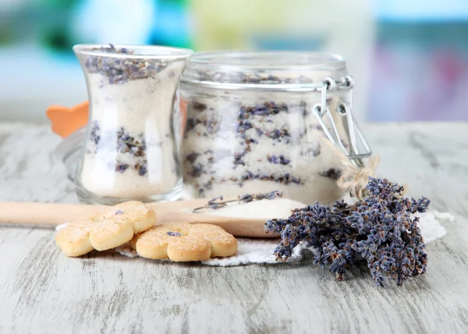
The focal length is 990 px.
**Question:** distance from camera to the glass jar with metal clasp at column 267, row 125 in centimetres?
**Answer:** 57.6 centimeters.

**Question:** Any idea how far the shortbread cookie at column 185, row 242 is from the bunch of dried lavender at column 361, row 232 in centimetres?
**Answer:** 9.0 centimeters.

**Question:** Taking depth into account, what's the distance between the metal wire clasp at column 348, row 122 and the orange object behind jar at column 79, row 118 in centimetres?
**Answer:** 17.7 centimeters.

